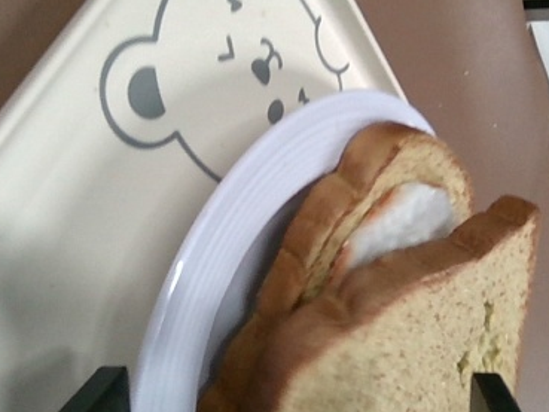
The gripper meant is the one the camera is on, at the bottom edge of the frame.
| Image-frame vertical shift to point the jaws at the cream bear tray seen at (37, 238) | up |
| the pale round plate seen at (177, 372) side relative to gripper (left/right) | left |
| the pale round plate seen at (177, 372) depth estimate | 7 inches |
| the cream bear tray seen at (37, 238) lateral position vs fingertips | left: 3 inches |
